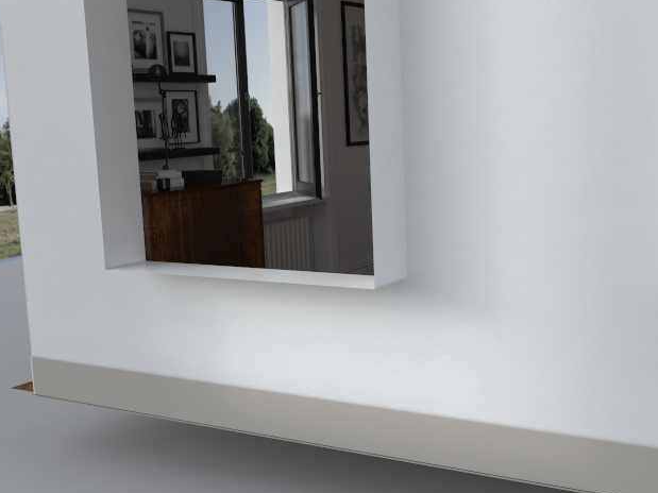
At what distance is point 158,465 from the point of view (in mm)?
5672

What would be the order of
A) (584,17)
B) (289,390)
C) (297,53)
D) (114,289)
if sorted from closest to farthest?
1. (584,17)
2. (289,390)
3. (114,289)
4. (297,53)

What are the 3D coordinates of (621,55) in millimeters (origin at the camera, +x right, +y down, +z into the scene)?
(1154, -754, 3685)

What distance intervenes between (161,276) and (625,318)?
2.55 m

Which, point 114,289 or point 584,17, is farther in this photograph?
point 114,289

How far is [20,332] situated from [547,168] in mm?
7016

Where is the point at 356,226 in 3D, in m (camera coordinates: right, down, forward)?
(0.27, -0.19, 9.05)

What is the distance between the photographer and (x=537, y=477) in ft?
13.6

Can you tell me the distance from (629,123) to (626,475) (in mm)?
1472

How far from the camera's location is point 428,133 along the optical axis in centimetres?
419

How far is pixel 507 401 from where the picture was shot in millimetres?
4162

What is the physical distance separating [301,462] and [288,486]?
35 centimetres

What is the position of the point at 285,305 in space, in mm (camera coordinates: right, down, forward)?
(-219, 298, 4763)

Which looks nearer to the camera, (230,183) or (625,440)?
(625,440)

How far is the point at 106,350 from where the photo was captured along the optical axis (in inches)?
217

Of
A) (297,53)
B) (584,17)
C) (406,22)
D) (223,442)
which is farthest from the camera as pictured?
(297,53)

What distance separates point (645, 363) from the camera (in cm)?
380

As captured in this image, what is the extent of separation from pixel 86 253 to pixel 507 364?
2.61 m

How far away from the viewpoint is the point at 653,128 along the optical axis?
3655 millimetres

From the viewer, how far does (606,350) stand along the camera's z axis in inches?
153

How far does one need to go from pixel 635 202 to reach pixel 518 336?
783 mm

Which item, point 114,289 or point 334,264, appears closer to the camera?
point 114,289

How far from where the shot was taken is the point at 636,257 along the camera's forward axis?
3.76 m
